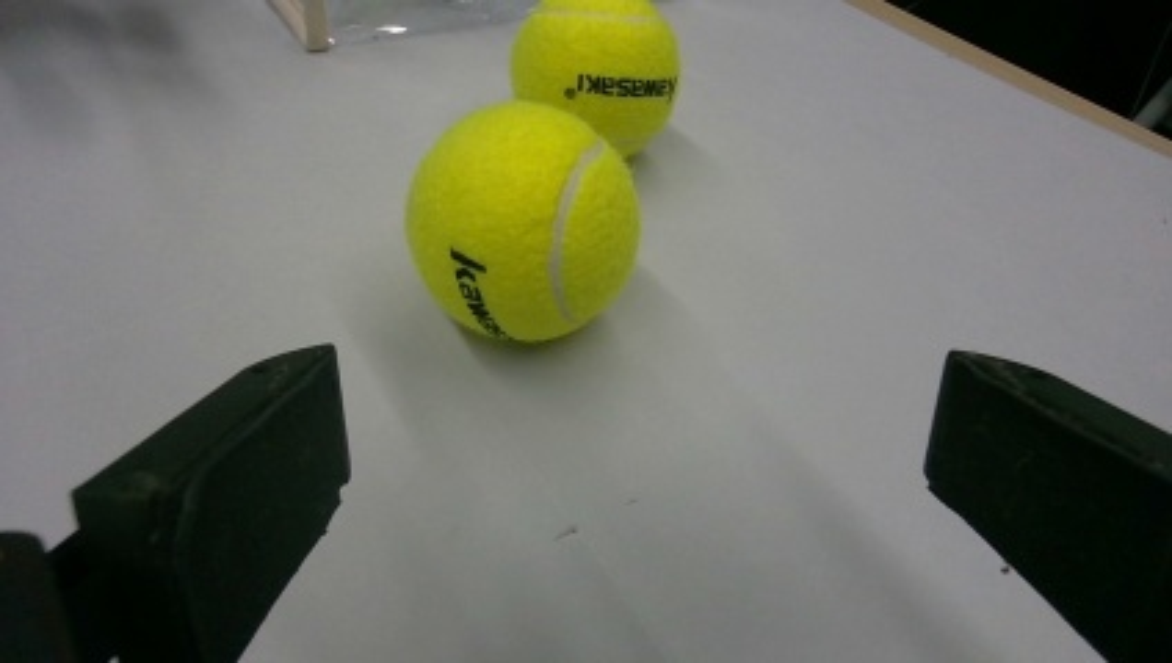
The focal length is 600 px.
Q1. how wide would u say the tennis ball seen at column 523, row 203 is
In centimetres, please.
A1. roughly 6.0 centimetres

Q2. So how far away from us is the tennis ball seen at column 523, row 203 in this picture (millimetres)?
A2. roughly 143 millimetres

